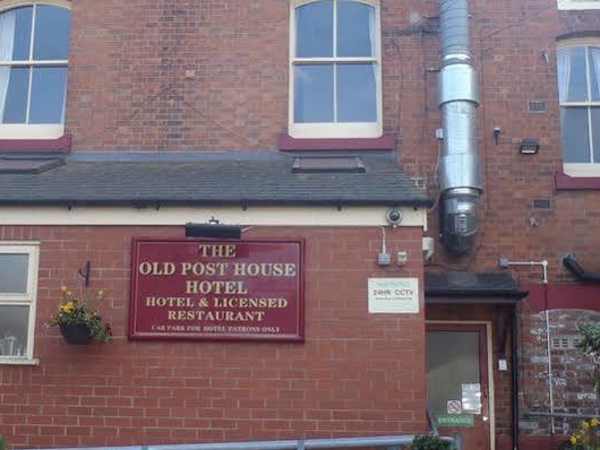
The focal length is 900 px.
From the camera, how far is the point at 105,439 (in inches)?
331

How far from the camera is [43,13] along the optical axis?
1183cm

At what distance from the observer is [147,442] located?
27.6 feet

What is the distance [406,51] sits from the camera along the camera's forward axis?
1139cm

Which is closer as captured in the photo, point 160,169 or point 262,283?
point 262,283

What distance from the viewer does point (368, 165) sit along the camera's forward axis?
1038 centimetres

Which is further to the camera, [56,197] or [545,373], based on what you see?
[545,373]

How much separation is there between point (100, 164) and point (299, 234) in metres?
3.16

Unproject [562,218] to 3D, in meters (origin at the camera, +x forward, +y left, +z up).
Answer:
(11.13, -3.13, 0.08)

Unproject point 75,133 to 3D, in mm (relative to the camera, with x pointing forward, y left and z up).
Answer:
(11104, 2804, 1137)

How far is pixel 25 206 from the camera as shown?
348 inches

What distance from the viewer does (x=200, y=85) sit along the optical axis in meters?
11.3

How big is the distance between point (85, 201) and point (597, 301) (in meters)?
6.09

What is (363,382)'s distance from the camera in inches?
335

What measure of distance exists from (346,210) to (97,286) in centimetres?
253

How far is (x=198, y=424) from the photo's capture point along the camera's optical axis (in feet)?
27.7

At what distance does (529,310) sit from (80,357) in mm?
5298

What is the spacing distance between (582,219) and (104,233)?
5.79m

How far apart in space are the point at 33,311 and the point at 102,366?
0.90 meters

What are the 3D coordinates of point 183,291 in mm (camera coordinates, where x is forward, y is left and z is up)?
(8687, 1123, -640)

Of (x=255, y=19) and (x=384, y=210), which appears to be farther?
(x=255, y=19)
